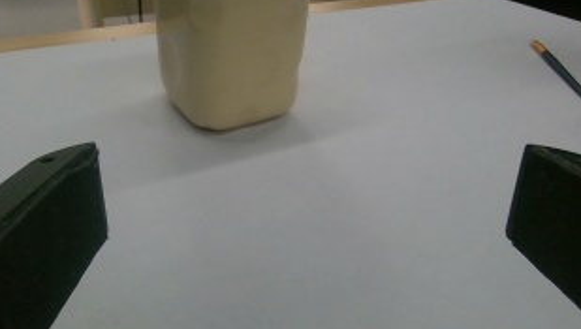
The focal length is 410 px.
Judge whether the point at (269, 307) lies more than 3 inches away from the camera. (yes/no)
Yes
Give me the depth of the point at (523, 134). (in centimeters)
32.0 centimeters
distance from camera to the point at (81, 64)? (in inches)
13.7 inches
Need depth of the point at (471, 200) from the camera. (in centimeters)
25.0 centimeters
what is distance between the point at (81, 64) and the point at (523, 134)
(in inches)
14.5 inches
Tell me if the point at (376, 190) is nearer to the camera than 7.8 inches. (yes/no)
No
